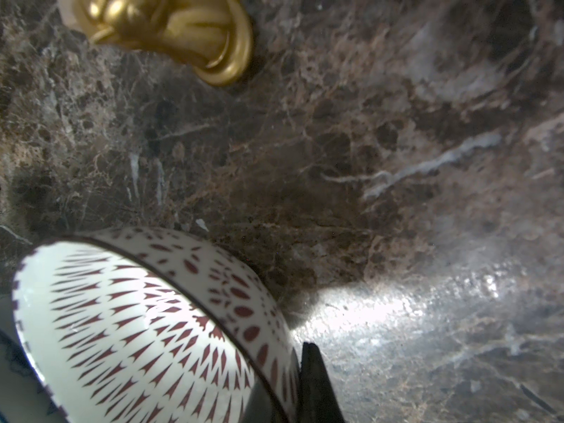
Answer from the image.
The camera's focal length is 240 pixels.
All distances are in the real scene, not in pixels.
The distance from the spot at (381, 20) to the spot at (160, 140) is 109 millimetres.
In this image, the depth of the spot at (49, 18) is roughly 129 millimetres.
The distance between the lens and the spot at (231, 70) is 93 millimetres.
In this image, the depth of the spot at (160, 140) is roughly 125 millimetres.
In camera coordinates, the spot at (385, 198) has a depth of 95 millimetres.
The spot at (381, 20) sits 82 millimetres from the camera.
